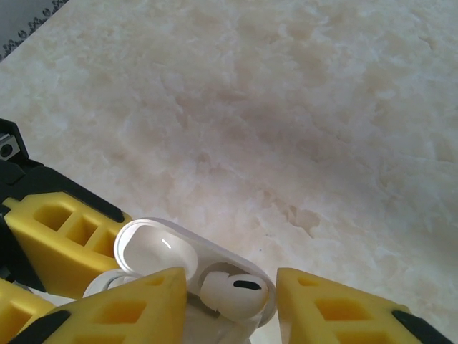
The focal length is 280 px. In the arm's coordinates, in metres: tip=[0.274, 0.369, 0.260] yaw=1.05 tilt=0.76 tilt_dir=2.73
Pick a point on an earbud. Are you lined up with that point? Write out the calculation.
Earbud: pixel (239, 297)
Going straight down, the gripper lands at: (231, 281)
Gap right in the picture ≈ 0.002 m
Gap up in the picture ≈ -0.004 m
Picture right, in the arm's axes = (cos(yaw), sin(yaw)) = (cos(1.05), sin(1.05)) = (0.498, 0.867)
Picture up, in the arm's axes = (-sin(yaw), cos(yaw)) = (-0.867, 0.498)
Move = gap right × picture right + gap up × picture up = 0.002 × (0.498, 0.867) + (-0.004) × (-0.867, 0.498) = (0.004, 0.000) m
New position = tip + move = (0.274, 0.369) + (0.004, 0.000) = (0.278, 0.369) m
Length of the move = √(0.004² + 0.000²) = 0.004 m
Lined up (within 0.02 m)? 0.004 < 0.02, so yes
